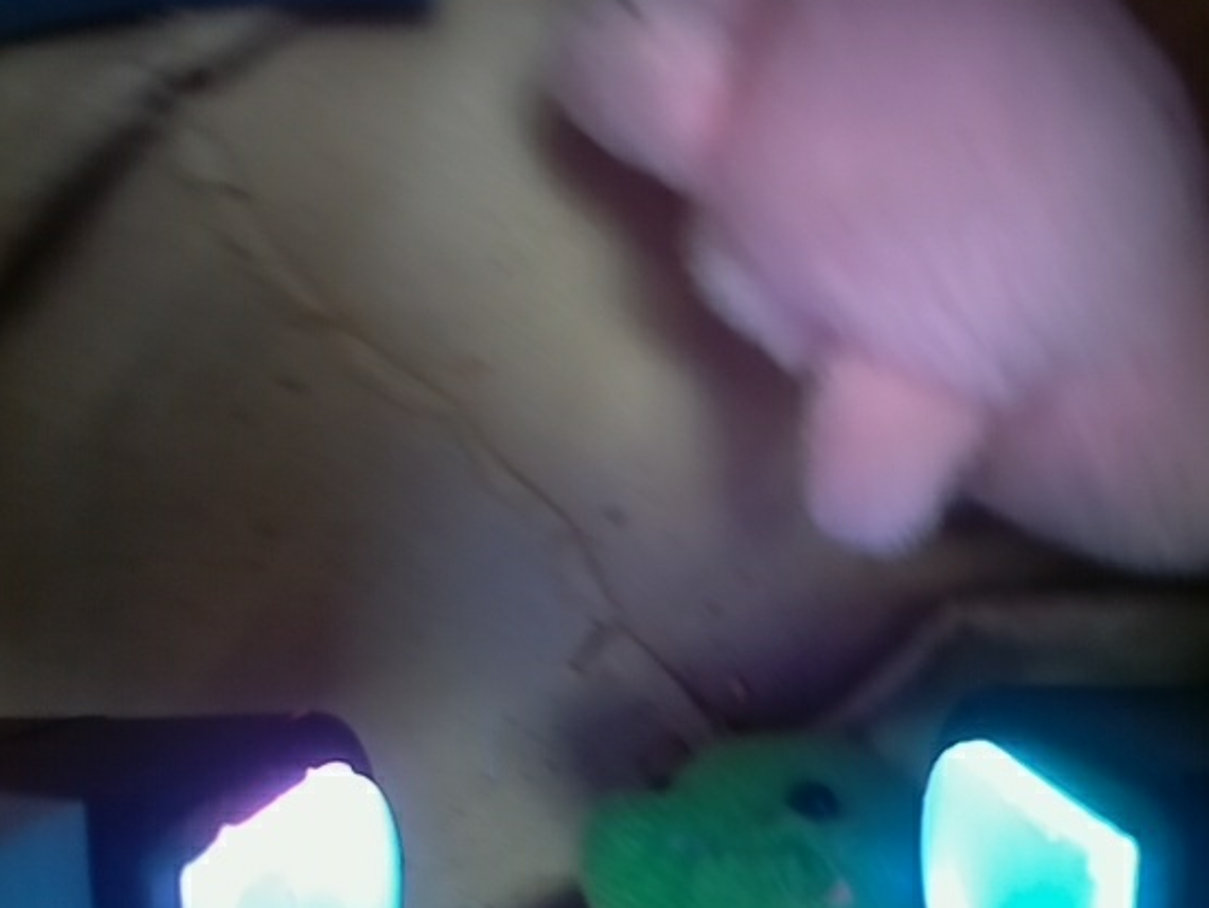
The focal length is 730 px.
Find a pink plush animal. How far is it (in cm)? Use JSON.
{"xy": [941, 170], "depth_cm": 5.3}
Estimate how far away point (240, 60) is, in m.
0.075
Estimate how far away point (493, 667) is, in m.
0.094
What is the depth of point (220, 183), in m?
0.078
